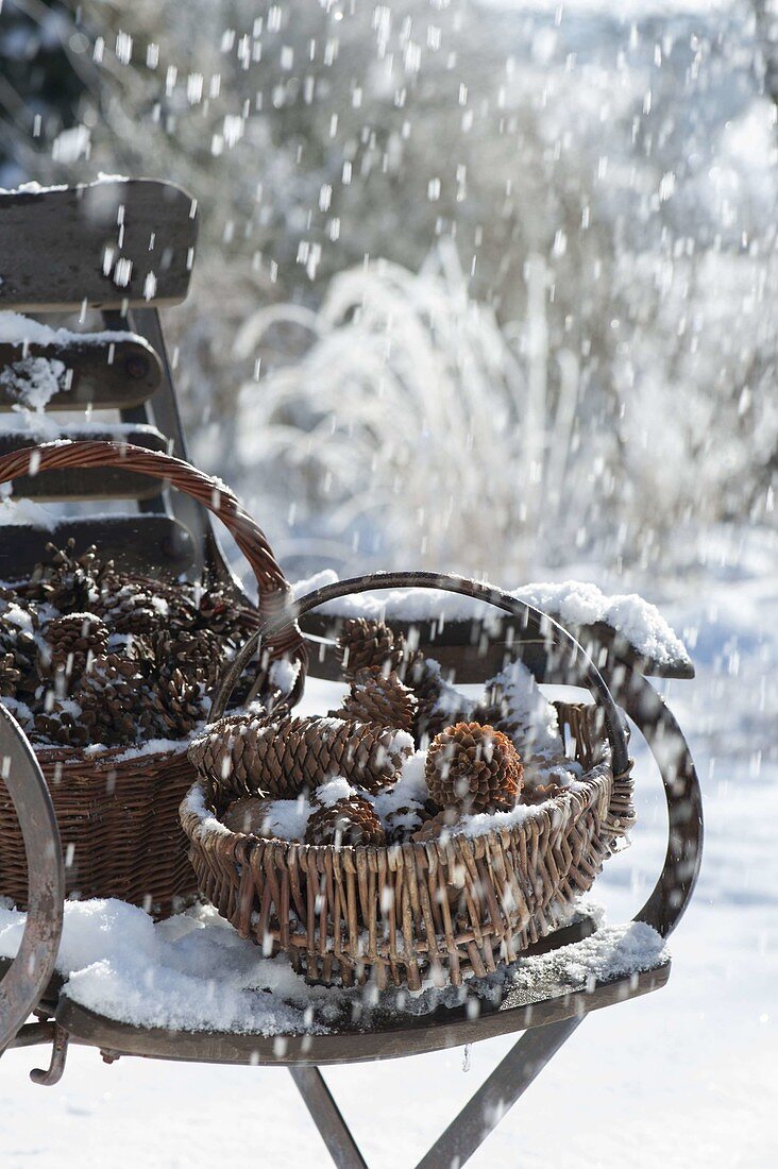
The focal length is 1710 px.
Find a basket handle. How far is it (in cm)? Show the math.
Pixel: (463, 589)
Edge pixels: (264, 624), (593, 663)
Apparent span = √((593 - 264)² + (663 - 624)²) = 331 px
Physical span ≈ 22.7 cm
Distance from the camera = focal length × physical span / apparent span = 1710 × 22.7 / 331 = 117.3 cm
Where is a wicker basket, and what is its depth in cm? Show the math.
Pixel: (434, 876)
Edge pixels: (238, 928), (630, 792)
Apparent span = √((630 - 238)² + (928 - 792)²) = 415 px
Physical span ≈ 25.3 cm
Distance from the camera = focal length × physical span / apparent span = 1710 × 25.3 / 415 = 104.2 cm
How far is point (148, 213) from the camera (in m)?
1.691
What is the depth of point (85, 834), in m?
1.166
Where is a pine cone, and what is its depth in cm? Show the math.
Pixel: (294, 755)
Edge pixels: (189, 757), (412, 749)
Apparent span = √((412 - 189)² + (757 - 749)²) = 223 px
Physical span ≈ 14.6 cm
Distance from the camera = focal length × physical span / apparent span = 1710 × 14.6 / 223 = 112.0 cm
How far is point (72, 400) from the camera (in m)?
1.681
